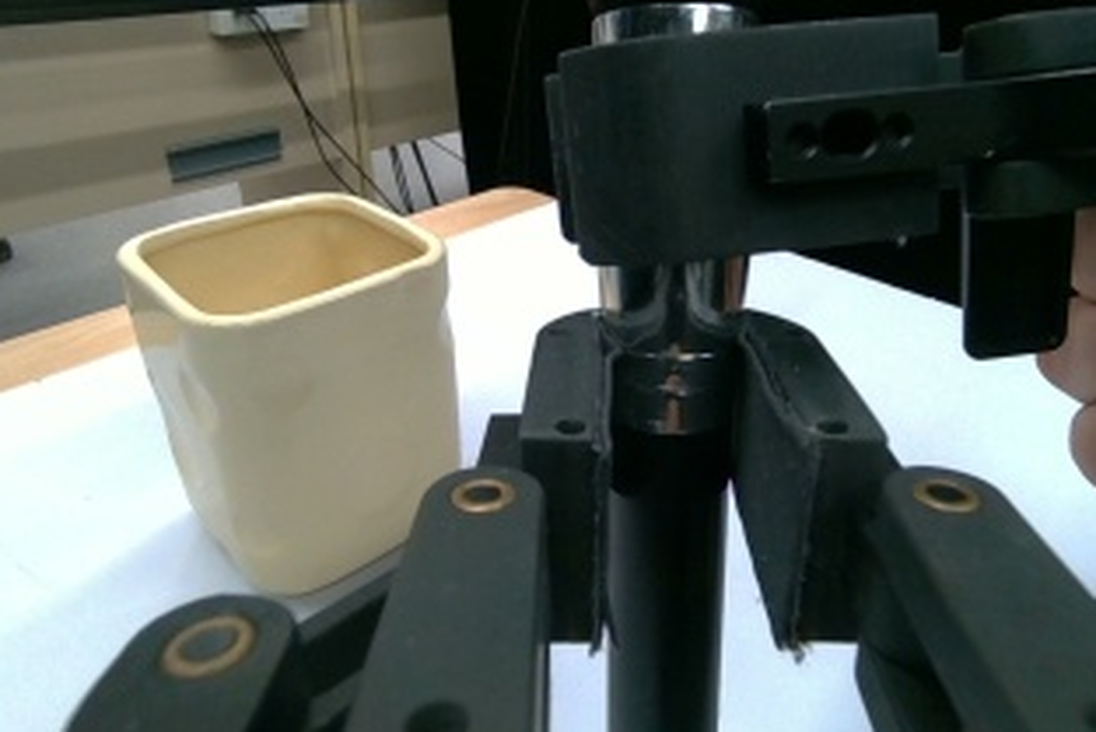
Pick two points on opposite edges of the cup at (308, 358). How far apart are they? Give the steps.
Actual size ≈ 12.9 cm
Edges: (265, 206), (367, 563)
Size in pixels = √((367 − 265)² + (563 − 206)²) = 371 px
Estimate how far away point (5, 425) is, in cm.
33.1
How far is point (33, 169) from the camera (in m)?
1.20
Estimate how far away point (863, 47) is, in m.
0.07
